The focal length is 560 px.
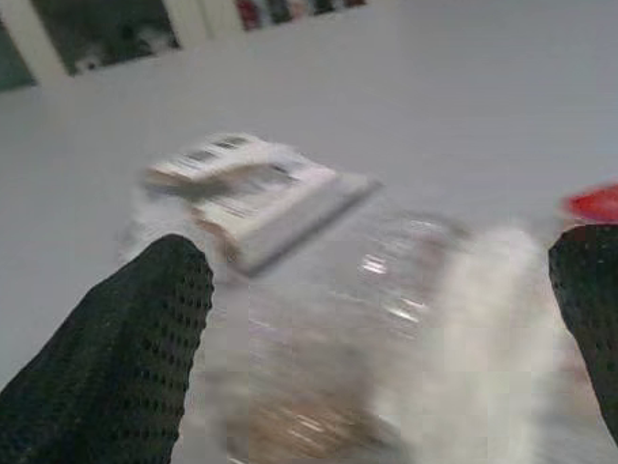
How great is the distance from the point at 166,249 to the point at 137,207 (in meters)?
0.239

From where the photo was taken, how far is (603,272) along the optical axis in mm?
82

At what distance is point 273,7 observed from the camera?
3.401ft

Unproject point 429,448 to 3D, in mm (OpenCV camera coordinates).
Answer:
(37, 66, 168)

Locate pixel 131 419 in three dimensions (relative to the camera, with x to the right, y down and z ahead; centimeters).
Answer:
(-2.2, 2.3, 7.0)

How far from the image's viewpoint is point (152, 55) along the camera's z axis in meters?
1.103

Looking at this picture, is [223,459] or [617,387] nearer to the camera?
[617,387]

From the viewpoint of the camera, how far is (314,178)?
0.930 feet

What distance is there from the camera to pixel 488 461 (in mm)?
159

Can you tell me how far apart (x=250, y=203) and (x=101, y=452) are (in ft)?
0.684

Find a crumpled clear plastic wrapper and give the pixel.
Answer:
(375,357)

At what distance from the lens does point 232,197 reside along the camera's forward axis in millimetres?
275

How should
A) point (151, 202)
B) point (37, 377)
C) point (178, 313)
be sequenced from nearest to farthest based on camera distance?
point (37, 377)
point (178, 313)
point (151, 202)

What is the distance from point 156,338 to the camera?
3.09 inches

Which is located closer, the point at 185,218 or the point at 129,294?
the point at 129,294

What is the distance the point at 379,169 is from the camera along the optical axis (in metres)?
0.316

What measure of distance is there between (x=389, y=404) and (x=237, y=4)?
937mm

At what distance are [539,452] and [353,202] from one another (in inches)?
6.52
